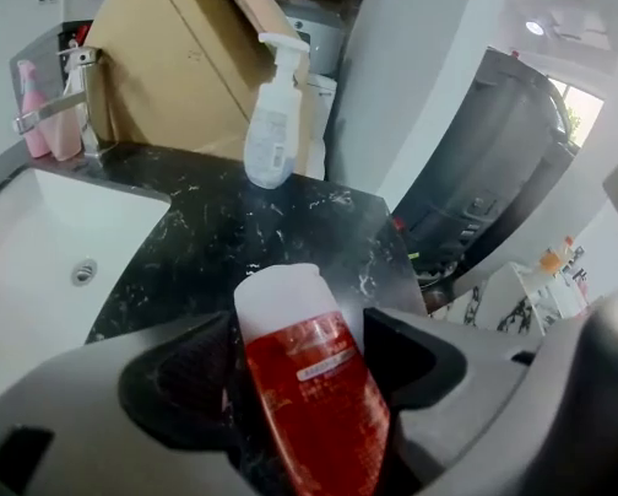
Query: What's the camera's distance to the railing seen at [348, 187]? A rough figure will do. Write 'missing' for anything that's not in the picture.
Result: missing
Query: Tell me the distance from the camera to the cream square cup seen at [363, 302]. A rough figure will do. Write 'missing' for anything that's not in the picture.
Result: missing
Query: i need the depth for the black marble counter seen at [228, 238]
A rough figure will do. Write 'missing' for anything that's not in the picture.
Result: The black marble counter seen at [228, 238] sits about 17 cm away.
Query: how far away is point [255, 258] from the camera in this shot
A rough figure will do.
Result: 17 cm.
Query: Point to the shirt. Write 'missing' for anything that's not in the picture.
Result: missing
